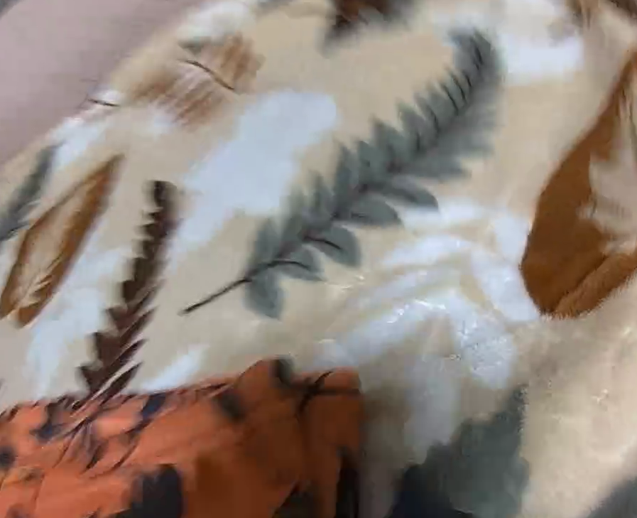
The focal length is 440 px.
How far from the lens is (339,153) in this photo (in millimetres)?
231

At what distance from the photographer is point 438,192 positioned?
0.635 ft

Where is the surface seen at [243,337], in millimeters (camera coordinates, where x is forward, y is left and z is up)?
(189, 33, -34)

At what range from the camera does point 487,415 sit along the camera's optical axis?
0.128 m

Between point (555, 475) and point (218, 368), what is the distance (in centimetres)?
14.3

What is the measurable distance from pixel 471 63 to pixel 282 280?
6.89 inches

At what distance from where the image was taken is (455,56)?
0.804 feet

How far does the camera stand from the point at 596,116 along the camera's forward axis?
0.595 feet

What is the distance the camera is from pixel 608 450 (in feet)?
0.333

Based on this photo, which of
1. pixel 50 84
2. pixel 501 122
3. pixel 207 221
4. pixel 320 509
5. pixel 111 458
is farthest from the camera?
pixel 50 84

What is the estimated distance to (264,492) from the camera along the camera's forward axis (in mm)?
111

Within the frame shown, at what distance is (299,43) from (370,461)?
30.9 centimetres

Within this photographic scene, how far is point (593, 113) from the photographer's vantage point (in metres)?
0.185

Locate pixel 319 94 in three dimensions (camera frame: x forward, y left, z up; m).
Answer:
(0.270, -0.002, 0.107)

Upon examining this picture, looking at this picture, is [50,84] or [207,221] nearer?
[207,221]

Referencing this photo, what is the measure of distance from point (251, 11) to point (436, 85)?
0.715ft

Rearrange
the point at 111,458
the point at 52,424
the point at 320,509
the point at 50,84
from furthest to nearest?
the point at 50,84 > the point at 52,424 > the point at 111,458 > the point at 320,509

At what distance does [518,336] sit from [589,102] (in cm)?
14.6

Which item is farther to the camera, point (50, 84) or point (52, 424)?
point (50, 84)

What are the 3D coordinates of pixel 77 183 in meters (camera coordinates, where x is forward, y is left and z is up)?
(0.334, 0.203, 0.074)

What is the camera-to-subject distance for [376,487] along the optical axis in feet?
0.430

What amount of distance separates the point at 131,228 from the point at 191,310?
96mm
